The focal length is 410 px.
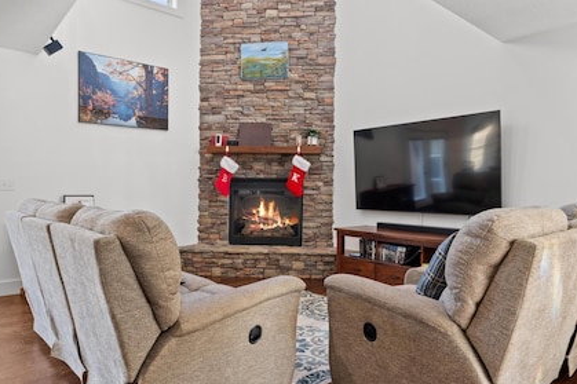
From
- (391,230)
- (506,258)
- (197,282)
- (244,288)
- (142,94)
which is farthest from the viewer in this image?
(142,94)

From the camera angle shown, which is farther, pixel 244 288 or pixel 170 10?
pixel 170 10

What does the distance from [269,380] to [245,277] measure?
9.67 feet

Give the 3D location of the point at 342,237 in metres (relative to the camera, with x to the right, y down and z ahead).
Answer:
(0.58, 0.49, 4.41)

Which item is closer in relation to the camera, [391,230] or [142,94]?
[391,230]

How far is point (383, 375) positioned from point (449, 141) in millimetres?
2563

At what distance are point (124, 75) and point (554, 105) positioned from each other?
14.2ft

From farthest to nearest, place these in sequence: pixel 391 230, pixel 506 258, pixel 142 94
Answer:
pixel 142 94
pixel 391 230
pixel 506 258

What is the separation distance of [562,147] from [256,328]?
2857 mm

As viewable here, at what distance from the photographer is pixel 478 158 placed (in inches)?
139

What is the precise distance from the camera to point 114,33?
4686 mm

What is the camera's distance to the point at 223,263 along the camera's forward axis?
486 centimetres

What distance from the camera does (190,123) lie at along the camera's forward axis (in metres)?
5.25

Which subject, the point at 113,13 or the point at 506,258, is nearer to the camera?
the point at 506,258

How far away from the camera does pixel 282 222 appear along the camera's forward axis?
509cm

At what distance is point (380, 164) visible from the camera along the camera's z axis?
174 inches

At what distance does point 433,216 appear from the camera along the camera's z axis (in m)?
4.03

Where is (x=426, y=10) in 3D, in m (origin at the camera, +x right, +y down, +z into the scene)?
(1.39, -1.83, 4.16)

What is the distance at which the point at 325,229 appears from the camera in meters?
5.03

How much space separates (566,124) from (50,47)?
4730 millimetres

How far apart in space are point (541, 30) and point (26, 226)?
390 centimetres

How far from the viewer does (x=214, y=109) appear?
5.26 m

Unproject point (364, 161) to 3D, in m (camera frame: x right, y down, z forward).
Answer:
(0.85, -0.34, 4.60)
